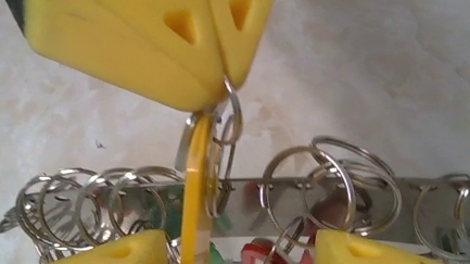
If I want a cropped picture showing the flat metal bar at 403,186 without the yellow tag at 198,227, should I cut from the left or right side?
left
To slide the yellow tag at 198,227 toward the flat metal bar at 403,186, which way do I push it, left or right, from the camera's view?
right
